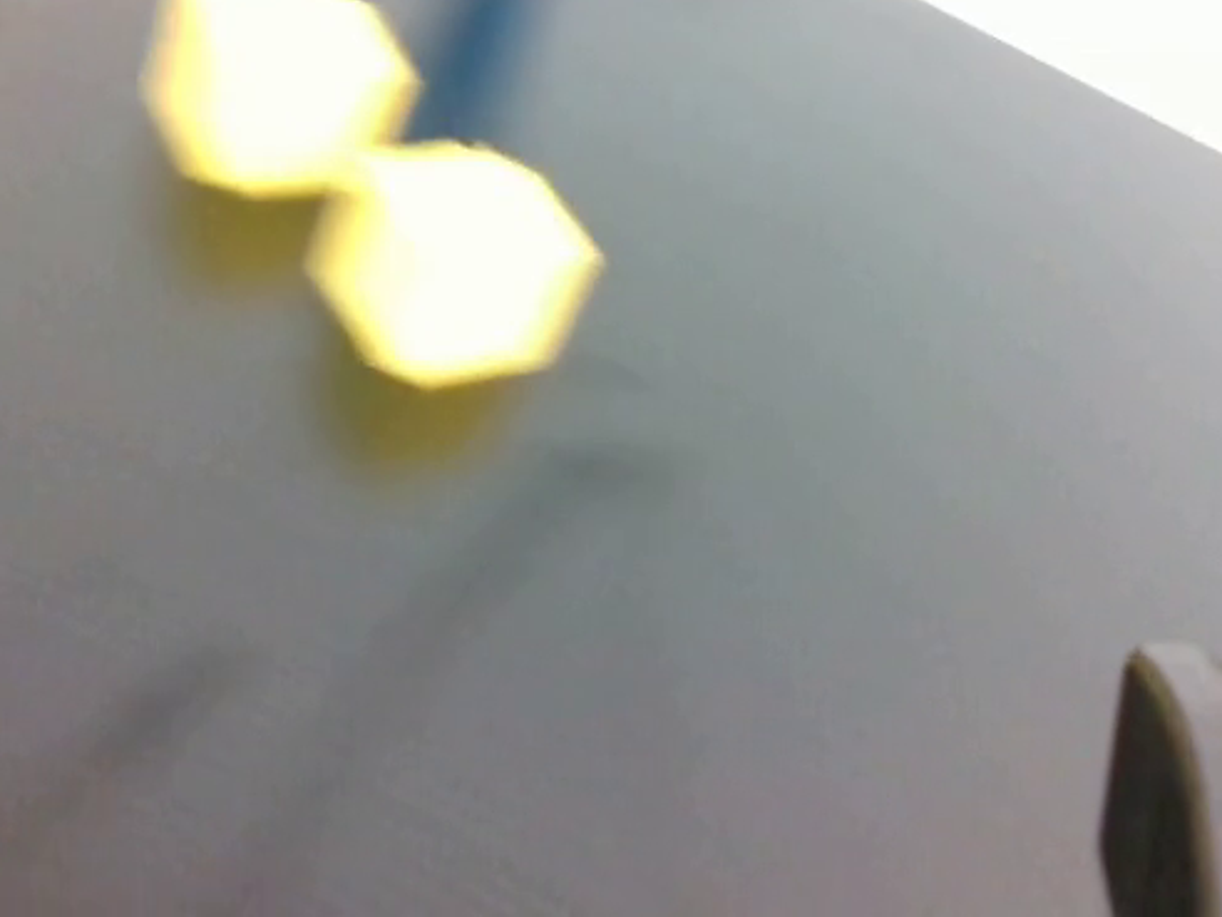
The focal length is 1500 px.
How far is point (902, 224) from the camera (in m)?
0.470
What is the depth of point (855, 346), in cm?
41.1
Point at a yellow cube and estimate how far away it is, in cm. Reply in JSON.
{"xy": [276, 73], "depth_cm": 35.8}
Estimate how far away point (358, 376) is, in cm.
33.4
